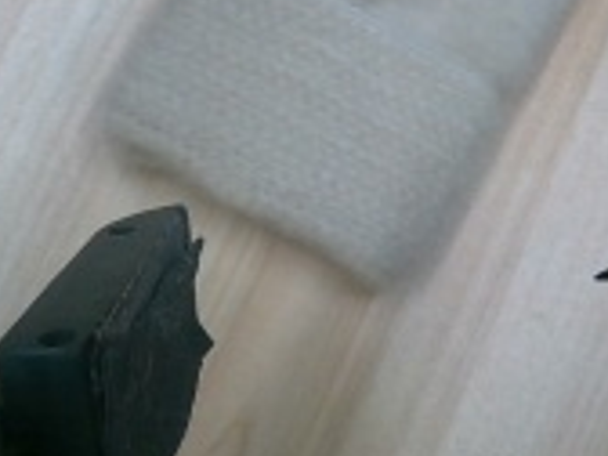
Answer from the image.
which one is more distant the point at (70,74) or the point at (52,443) point at (70,74)
Estimate depth: the point at (262,150). Use inches. 6.5
Where along the depth axis is the point at (360,5), counting from the camera (inches)? 6.8
Please verify whether the lens is less than 1.6 in from the point at (99,313). no
From where this photo was taken, how far away is the point at (345,92) (inches)? 6.6
